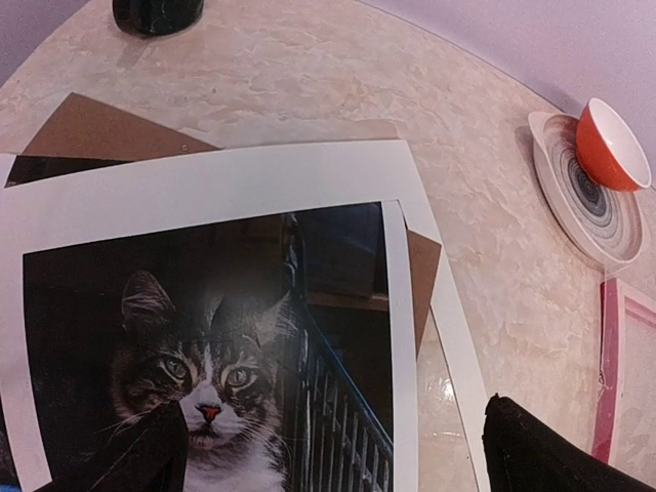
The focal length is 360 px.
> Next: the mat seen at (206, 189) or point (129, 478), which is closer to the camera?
point (129, 478)
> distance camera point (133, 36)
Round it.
25 cm
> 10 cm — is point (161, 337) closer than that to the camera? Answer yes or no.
no
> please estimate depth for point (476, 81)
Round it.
35 cm
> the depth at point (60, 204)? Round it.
18 cm
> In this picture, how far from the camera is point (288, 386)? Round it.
19 cm
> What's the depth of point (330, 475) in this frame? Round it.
17 cm
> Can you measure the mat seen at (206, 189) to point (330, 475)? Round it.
19 cm
